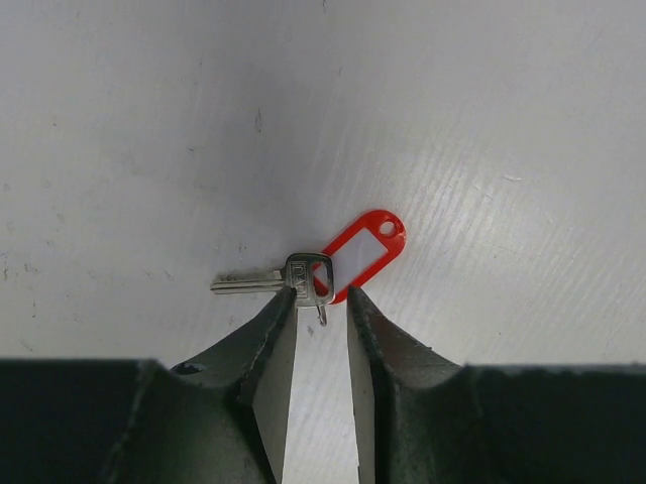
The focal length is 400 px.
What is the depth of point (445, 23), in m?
0.136
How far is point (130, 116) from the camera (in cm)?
14.6
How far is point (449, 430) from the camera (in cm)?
3.6
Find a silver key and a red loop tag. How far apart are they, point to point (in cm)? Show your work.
Silver key: pixel (297, 274), depth ≈ 16.4 cm
Red loop tag: pixel (373, 241), depth ≈ 16.1 cm
Offset in the image plane ≈ 3.4 cm
Depth offset = 16.4 - 16.1 = 0.3 cm
Distance = sqrt(offset in the image plane^2 + depth offset^2) = sqrt(3.4^2 + 0.3^2) = 3.4 cm
